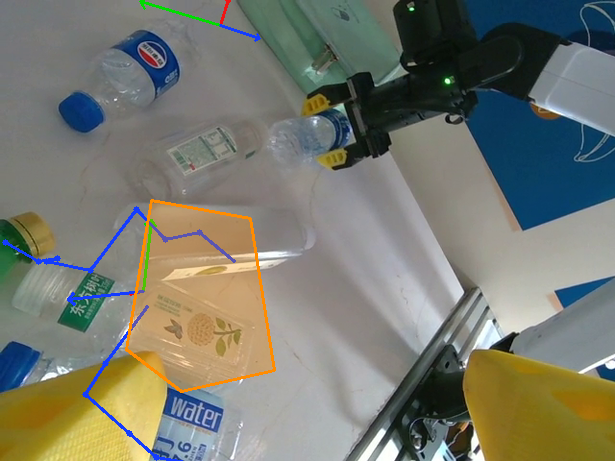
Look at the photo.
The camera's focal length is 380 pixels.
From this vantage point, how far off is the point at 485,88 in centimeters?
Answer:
Maybe 36.8 cm.
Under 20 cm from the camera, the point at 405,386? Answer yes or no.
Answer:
No.
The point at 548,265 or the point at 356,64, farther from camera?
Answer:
The point at 548,265 is the farther one.
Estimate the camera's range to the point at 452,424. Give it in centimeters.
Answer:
Approximately 51.6 cm.
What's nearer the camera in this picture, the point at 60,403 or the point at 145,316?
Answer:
That's the point at 60,403.
